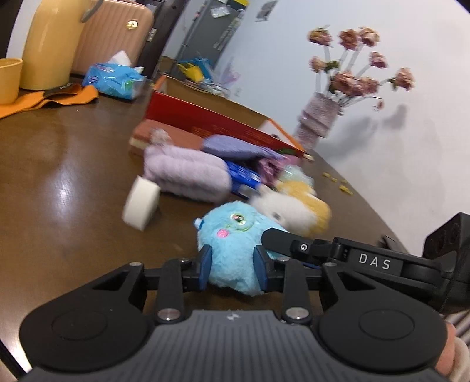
Work out the camera-relative left/right, up/down and forward/back move that takes the white foam block near <141, 206> to the spot where the ribbed lilac towel roll near <198, 175> is. (Unit: cm) right by 4.2 cm; up by 3.1 cm; forward by 5.6 cm
For a robot that picked up the vase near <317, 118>, which way would it carry it to reach the blue plush toy, left or right in the frame? left
Looking at this image, is the ribbed lilac towel roll too wide for a gripper whose fingers open to 10 cm? no
quick depth q: does the ribbed lilac towel roll need to go farther from the cam or closer to the cam to get to the vase? farther
Looking at the picture, is the white foam block near <141, 206> down or up from the vase? Just say which. down
